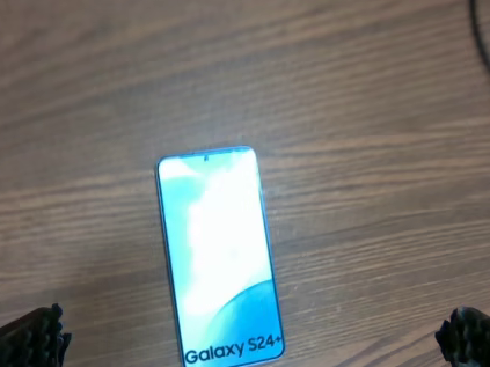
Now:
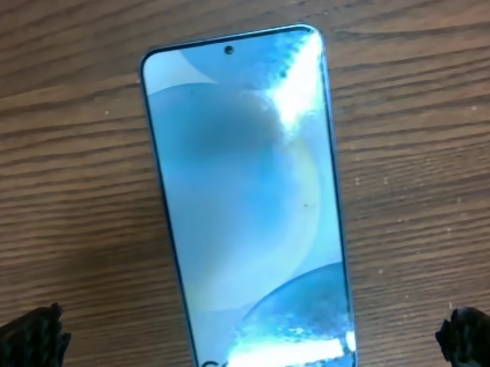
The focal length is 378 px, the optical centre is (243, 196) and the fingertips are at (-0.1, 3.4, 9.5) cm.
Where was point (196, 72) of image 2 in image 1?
[189, 170]
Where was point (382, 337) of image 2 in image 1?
[300, 332]
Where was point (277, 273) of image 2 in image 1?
[233, 287]
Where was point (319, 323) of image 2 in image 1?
[260, 322]
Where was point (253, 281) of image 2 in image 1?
[218, 294]
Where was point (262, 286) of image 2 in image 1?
[223, 296]
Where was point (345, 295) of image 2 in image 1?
[275, 302]
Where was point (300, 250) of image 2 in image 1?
[246, 272]
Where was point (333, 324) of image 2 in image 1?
[269, 323]
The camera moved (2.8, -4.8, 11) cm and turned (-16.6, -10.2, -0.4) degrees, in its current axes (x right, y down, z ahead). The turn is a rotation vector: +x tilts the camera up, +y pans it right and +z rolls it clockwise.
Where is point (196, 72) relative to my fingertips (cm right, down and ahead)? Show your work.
Same point in image 1: (189, 170)
Lens distortion: small
Without the rotation = (189, 170) rotated by (16.6, 10.2, 0.4) degrees = (256, 55)
Shift in x = 256 − 196 = 60 px
Pixels from centre = 256 − 243 = 13 px
Depth = (focal length × move right − pixels from centre × move ahead) / shift = (378 × 2.8 − 13 × 11) / 60 = (1058.4 − 143) / 60 = 915.4 / 60 = 15.3 cm
Right of the camera = (x − centre x) × depth / focal length = (196 − 243) × 15.3 / 378 = -1.9 cm
Down from the camera = (y − centre y) × depth / focal length = (72 − 196) × 15.3 / 378 = -5.0 cm
Offset = (right, down, depth) − fingertips = (-1.9, -5.0, 15.3) − (-0.1, 3.4, 9.5) = (-1.8, -8.4, 5.8) cm
Between the fingers? no
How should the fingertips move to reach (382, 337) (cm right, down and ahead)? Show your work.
Same point in image 1: (300, 332)
Lens distortion: small
Without the rotation = (300, 332) rotated by (16.6, 10.2, 0.4) degrees = (366, 221)
Shift in y = 221 − 337 = -116 px
Pixels from centre = 221 − 196 = 25 px
Depth = (focal length × move down − pixels from centre × move ahead) / shift = (378 × (-4.8) − 25 × 11) / (-116) = (-1814.4 − 275) / (-116) = -2089.4 / (-116) = 18.0 cm
Right of the camera = (x − centre x) × depth / focal length = (382 − 243) × 18.0 / 378 = 6.6 cm
Down from the camera = (y − centre y) × depth / focal length = (337 − 196) × 18.0 / 378 = 6.7 cm
Offset = (right, down, depth) − fingertips = (6.6, 6.7, 18.0) − (-0.1, 3.4, 9.5) = (6.7, 3.3, 8.5) cm
Between the fingers? no
